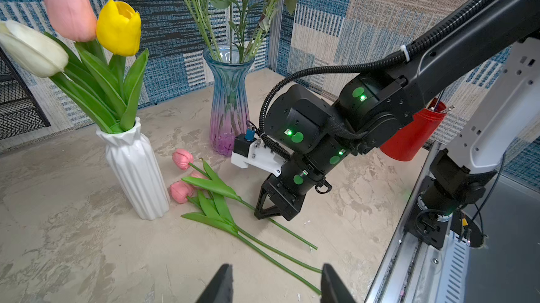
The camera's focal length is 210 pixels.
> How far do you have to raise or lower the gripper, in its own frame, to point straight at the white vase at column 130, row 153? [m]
Down: 0.037 m.
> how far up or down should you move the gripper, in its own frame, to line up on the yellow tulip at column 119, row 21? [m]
Up: 0.106 m.
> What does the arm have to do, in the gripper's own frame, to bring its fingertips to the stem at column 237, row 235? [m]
Left: 0.075 m, down: 0.201 m and forward: 0.214 m.
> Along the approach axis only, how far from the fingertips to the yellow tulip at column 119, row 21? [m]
0.153 m.
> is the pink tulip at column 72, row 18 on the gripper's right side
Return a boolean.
False
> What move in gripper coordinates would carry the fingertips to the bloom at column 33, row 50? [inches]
Left: 7.9 in, up: 3.3 in and forward: 5.0 in.
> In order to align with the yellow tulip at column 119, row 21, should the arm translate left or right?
Left.
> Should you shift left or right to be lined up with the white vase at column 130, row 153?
Left.
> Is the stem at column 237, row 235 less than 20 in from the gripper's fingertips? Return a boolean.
True
